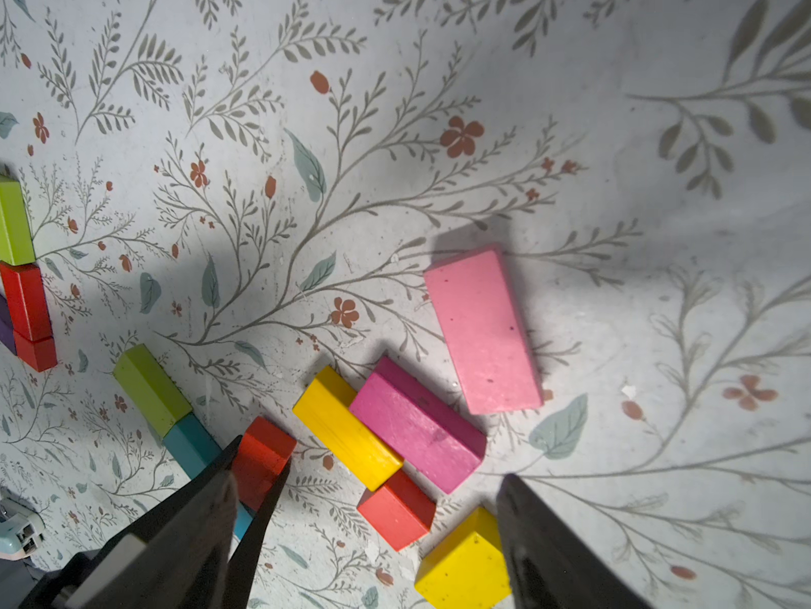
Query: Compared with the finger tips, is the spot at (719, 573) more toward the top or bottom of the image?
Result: bottom
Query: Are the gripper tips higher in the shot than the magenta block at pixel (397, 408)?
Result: no
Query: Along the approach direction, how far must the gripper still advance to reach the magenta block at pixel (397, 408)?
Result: ~2.3 inches
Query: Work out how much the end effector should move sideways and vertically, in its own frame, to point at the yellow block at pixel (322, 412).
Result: left: 1.0 inches, down: 1.7 inches
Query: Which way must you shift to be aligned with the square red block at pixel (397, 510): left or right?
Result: right
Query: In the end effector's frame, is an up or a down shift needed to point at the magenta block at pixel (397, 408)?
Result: down
